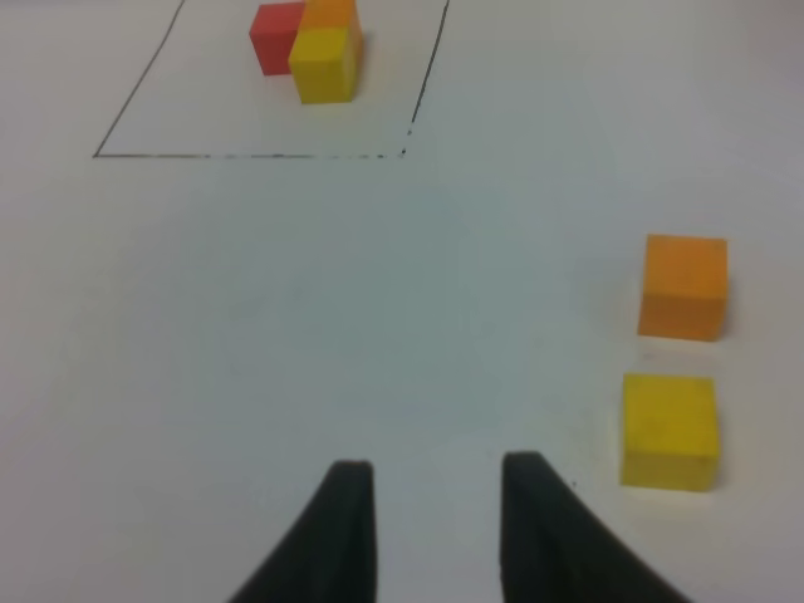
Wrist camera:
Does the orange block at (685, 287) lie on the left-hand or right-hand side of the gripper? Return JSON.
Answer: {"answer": "right"}
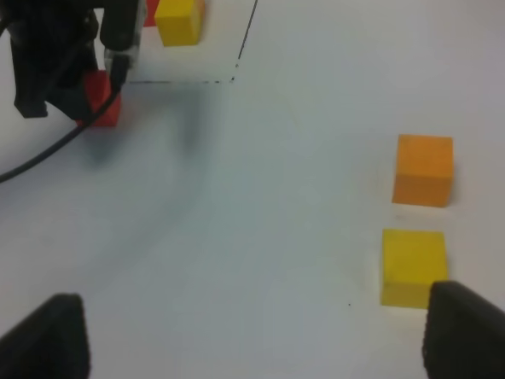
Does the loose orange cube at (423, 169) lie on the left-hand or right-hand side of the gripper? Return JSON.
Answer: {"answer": "right"}
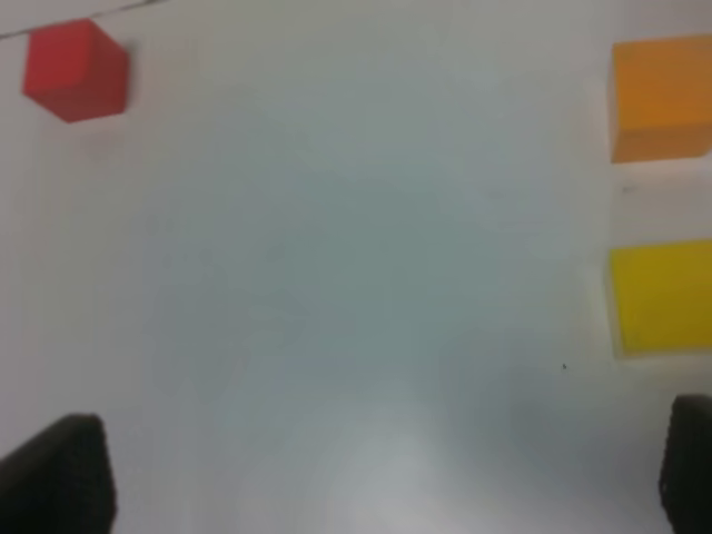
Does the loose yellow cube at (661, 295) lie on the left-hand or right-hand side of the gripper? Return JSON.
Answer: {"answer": "right"}
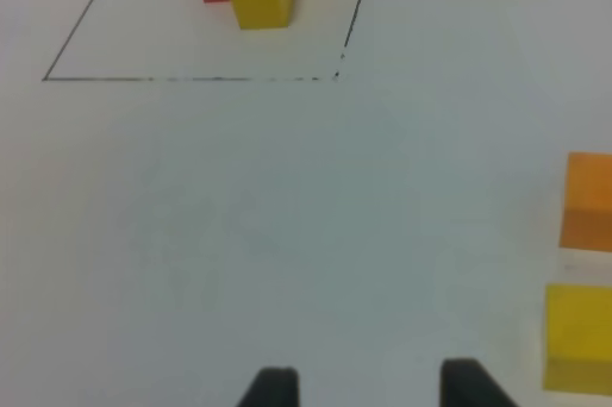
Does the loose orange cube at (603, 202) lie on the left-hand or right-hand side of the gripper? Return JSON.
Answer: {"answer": "right"}
